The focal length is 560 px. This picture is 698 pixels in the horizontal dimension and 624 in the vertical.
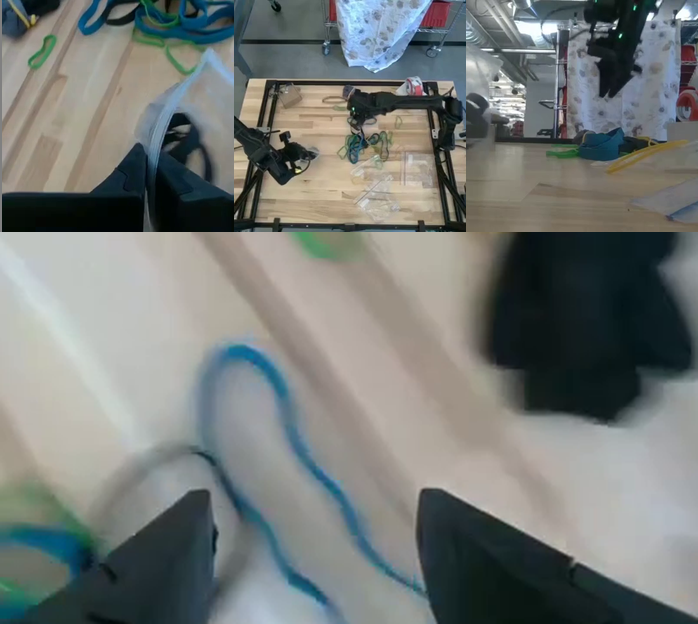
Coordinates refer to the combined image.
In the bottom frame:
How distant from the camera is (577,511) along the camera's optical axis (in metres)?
0.259

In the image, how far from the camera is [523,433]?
255 millimetres

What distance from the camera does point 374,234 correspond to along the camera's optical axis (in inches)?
9.67

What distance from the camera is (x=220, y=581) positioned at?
8.70 inches

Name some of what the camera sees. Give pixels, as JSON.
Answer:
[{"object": "blue rubber band", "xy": [310, 529]}]

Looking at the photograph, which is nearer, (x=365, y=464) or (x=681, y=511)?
(x=365, y=464)

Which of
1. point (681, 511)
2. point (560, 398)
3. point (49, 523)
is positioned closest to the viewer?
point (49, 523)

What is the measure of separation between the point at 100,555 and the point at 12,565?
33 mm

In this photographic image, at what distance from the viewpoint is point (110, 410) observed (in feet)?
0.707

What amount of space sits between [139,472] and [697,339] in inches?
8.88

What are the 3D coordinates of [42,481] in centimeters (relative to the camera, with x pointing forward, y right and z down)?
(20.7, -12.1, 2.1)

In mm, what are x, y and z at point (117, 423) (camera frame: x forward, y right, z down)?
(216, -93, -2)

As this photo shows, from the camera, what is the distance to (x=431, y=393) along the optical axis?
24.7cm

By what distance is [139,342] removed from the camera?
0.721 ft

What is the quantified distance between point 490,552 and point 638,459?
0.213 m

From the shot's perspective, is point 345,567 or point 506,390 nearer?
point 345,567

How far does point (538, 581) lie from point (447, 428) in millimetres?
175

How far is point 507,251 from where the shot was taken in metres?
0.250
